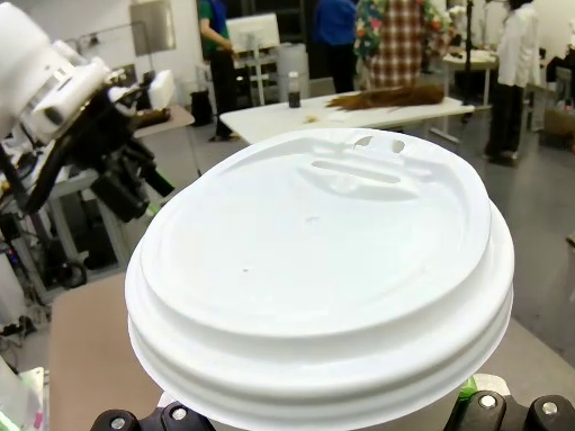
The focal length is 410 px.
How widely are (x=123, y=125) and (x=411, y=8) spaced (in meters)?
2.33

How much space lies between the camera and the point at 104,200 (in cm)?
41.5

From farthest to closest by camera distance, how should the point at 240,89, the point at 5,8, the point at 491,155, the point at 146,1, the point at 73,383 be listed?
the point at 146,1, the point at 240,89, the point at 491,155, the point at 73,383, the point at 5,8

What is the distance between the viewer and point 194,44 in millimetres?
5773

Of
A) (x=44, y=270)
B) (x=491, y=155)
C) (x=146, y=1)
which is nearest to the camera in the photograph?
(x=44, y=270)

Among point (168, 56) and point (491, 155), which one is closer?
point (491, 155)

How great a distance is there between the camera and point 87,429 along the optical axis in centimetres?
54.5

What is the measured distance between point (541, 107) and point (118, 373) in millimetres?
5162

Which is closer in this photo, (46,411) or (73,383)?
(73,383)

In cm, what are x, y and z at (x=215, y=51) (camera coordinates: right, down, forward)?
(-76.5, -172.5, 405.2)

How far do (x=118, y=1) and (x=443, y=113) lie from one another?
17.231 ft

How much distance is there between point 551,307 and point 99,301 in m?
2.05

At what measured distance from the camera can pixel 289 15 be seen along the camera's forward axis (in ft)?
19.76

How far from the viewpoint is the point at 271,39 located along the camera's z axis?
16.085 ft

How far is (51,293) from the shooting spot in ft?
6.92

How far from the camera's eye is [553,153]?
11.675 feet

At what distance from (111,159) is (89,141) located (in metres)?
0.04

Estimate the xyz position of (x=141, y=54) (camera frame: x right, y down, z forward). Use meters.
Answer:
(-2.184, -2.404, 5.555)

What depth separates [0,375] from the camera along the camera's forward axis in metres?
0.64

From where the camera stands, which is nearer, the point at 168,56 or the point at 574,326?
the point at 574,326

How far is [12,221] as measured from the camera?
1.89 m

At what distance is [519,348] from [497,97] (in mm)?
2487

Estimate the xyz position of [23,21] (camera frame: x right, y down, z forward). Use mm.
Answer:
(-292, -216, 350)
